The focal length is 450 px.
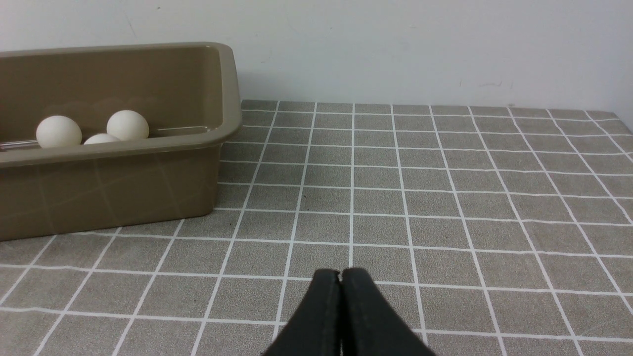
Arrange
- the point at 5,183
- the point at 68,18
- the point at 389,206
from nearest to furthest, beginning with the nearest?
the point at 5,183 < the point at 389,206 < the point at 68,18

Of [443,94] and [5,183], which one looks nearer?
[5,183]

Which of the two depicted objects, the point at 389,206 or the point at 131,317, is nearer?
the point at 131,317

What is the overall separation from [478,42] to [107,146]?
1.354 feet

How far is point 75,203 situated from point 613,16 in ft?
1.842

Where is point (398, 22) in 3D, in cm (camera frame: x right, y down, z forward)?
(8.3, -18.6, 51.2)

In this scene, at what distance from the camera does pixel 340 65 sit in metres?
0.551

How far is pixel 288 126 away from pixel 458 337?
32.2cm

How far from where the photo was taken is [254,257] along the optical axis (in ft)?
1.172

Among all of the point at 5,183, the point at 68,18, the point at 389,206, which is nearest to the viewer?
the point at 5,183

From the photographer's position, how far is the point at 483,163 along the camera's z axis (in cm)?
46.5

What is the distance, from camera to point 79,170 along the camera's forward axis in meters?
0.313

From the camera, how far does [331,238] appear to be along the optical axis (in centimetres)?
37.4

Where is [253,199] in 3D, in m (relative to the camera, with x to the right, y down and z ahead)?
(-0.067, 0.012, 0.419)

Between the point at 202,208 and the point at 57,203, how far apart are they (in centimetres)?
10.7

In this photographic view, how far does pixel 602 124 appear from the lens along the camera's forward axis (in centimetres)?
53.0

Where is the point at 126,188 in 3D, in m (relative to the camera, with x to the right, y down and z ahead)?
(-0.148, 0.001, 0.336)

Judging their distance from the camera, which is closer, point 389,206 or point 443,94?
point 389,206

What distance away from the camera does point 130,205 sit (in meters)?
0.353

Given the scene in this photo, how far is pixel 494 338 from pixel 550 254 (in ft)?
0.340

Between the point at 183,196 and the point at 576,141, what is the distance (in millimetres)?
420

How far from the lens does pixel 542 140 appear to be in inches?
19.77

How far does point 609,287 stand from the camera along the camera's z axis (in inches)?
13.00
